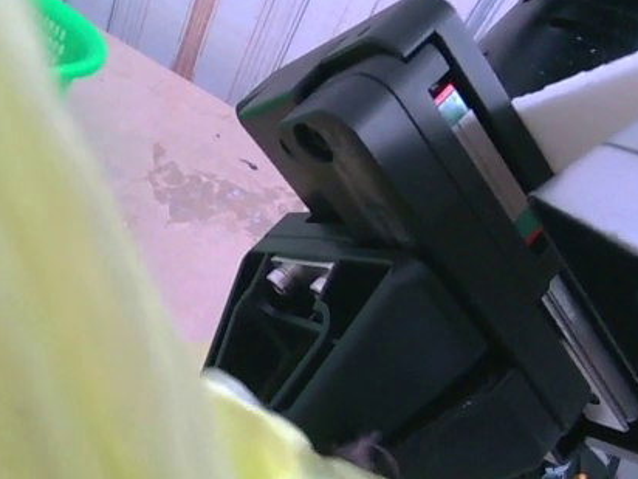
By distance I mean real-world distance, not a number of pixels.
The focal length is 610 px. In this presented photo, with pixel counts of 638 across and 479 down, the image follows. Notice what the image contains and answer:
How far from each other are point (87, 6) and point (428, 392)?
842 millimetres

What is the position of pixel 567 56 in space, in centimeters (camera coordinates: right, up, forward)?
(5.0, 3.7, 12.9)

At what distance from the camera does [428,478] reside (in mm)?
101

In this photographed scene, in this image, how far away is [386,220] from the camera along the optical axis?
0.09 meters

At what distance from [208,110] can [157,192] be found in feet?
0.61

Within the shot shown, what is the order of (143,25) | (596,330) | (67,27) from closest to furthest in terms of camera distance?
(596,330) < (67,27) < (143,25)

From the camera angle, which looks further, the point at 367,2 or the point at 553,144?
the point at 367,2

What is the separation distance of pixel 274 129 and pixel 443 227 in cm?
4.0

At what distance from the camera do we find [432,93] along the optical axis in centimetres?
9.1

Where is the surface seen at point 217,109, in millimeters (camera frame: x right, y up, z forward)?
(-123, 156, 724)

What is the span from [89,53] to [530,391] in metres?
0.51

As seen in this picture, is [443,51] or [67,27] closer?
[443,51]

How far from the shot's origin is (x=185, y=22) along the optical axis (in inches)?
30.38

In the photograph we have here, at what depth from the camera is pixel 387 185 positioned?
87 millimetres

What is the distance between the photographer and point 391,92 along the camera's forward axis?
86 millimetres

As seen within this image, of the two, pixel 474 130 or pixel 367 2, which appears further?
pixel 367 2

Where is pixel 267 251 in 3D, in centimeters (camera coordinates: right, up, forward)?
(-1.2, -0.3, 13.2)

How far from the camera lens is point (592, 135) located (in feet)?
0.29

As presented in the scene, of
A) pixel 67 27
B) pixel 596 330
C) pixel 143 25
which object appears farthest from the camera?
pixel 143 25

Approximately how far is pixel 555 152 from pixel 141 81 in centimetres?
67.2

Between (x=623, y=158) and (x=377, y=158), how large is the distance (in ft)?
0.10

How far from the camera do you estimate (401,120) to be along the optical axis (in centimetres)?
8.6

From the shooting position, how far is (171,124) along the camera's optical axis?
2.153ft
